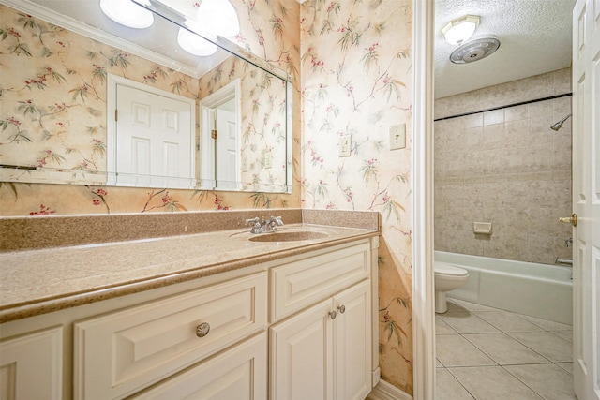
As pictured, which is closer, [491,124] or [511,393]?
[511,393]

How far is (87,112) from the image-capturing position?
2.65 feet

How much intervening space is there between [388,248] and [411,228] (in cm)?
16

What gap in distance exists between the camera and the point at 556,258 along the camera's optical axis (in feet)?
7.31

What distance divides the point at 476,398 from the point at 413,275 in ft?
2.49

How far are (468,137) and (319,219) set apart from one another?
2.47m

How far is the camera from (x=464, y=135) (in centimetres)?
283

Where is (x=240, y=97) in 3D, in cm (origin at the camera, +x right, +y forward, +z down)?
(-32, 127, -55)

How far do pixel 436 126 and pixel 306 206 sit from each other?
248 centimetres

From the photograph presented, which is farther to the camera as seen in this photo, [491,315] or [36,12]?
[491,315]

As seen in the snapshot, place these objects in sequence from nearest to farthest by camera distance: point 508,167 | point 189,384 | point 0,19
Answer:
point 189,384 → point 0,19 → point 508,167

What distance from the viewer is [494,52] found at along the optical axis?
2.03m

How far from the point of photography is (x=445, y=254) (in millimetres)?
2822

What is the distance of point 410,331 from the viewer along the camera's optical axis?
1.09 m

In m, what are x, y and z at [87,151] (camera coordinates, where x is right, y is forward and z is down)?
(-0.72, 0.80, -0.17)

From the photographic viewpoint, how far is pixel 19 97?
70 centimetres

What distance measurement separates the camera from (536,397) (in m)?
1.19

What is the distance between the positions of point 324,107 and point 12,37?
4.07 ft

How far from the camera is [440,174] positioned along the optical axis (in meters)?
2.99

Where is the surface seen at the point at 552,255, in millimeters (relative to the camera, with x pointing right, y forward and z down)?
(2399, 2254, 525)

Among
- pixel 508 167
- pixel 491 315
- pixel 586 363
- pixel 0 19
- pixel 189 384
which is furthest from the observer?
pixel 508 167

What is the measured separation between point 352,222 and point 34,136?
127cm

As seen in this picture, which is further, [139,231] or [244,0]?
[244,0]
